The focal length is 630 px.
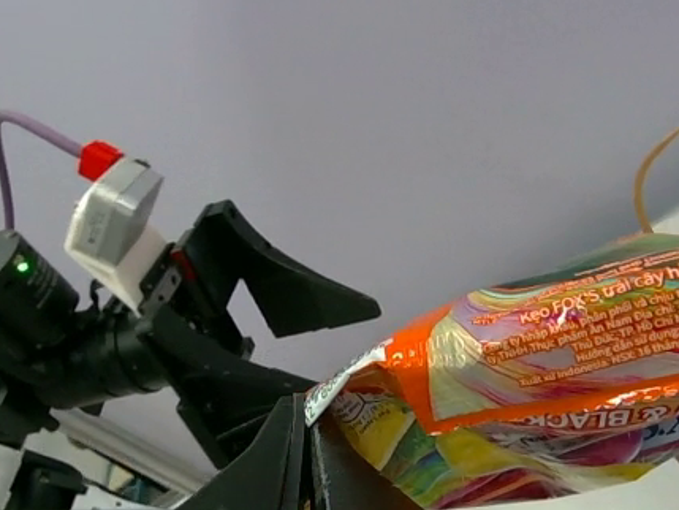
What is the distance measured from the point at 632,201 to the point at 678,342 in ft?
2.41

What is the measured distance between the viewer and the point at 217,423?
1.013 ft

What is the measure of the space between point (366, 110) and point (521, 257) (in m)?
0.29

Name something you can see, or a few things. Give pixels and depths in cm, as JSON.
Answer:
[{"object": "orange packet", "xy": [600, 384], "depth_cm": 10.6}]

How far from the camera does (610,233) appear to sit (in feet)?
2.62

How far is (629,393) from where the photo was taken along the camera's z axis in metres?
0.11

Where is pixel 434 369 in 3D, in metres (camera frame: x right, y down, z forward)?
(0.017, 0.020, 0.109)

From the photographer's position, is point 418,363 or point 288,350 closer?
point 418,363

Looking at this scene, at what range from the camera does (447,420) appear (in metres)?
0.11

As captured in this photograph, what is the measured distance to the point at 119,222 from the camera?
0.942ft

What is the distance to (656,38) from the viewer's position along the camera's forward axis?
2.169ft

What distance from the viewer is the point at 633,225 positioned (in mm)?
794

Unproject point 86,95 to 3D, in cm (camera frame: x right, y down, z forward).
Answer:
(-26.0, -16.2, 64.1)

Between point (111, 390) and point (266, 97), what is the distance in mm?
395

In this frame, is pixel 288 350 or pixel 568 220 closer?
pixel 568 220

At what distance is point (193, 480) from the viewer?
100.2 centimetres

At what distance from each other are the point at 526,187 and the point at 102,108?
0.48 metres

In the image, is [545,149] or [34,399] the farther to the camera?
[545,149]
